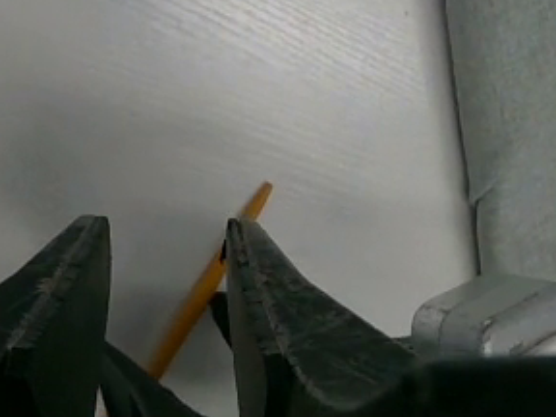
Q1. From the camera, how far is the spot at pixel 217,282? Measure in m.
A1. About 0.34 m.

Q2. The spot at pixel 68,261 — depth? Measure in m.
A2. About 0.11 m.

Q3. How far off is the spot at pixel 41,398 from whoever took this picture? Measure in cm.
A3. Somewhere near 8 cm.

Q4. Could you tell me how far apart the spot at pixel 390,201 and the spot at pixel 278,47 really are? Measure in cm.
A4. Best guess: 10 cm.

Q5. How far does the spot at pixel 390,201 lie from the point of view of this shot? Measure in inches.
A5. Roughly 15 in.

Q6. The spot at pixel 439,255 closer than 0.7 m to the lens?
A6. Yep

